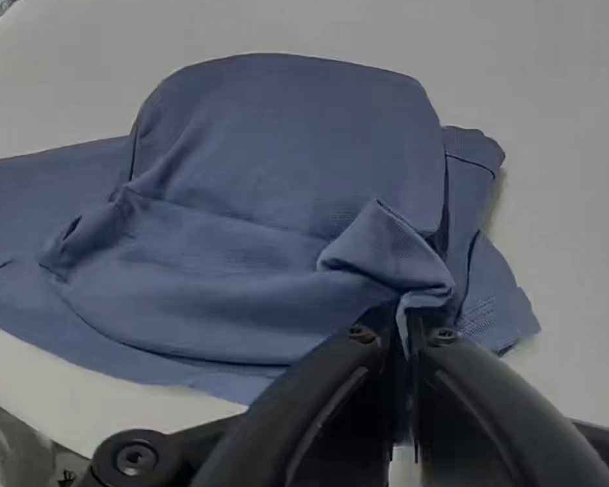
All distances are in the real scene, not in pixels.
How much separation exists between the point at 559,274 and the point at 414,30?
0.609 ft

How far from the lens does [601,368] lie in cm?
12.1

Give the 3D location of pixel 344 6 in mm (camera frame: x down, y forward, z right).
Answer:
(-180, 244, 22)

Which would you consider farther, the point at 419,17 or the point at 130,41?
the point at 130,41

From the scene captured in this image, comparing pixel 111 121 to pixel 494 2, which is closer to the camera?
pixel 494 2

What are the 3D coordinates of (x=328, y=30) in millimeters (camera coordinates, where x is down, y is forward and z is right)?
(-151, 236, 11)

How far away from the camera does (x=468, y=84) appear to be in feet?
0.614

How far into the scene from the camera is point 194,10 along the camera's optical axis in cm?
30.0

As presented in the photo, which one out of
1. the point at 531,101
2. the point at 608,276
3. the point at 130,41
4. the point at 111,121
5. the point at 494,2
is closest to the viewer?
the point at 608,276

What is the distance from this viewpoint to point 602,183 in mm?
145

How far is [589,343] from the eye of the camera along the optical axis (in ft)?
0.414

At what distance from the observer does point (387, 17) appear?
8.91 inches

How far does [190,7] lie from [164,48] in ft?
0.206

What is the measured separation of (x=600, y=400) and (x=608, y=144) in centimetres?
13.7

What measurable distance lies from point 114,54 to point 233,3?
0.431ft

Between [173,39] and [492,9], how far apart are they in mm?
270

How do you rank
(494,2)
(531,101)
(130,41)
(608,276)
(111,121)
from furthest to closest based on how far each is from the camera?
(130,41) → (111,121) → (494,2) → (531,101) → (608,276)

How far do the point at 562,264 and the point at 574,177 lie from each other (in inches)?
1.95

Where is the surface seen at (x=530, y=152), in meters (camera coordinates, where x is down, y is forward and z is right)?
(-0.044, 0.163, 0.117)

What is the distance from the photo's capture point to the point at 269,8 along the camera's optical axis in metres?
0.268

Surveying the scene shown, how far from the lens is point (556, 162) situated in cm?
15.7

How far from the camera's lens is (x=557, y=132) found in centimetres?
16.1

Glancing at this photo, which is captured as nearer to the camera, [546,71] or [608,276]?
[608,276]
